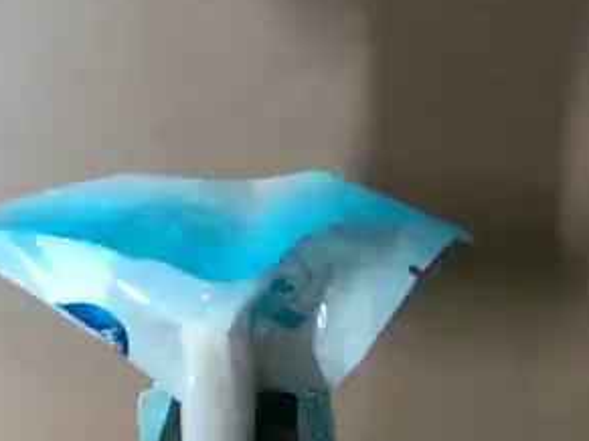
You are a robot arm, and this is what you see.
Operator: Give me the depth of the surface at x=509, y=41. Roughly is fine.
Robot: 18 centimeters, roughly.
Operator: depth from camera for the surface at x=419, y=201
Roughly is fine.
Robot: Close to 21 centimeters.
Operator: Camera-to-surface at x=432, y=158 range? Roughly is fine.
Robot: About 20 centimeters.
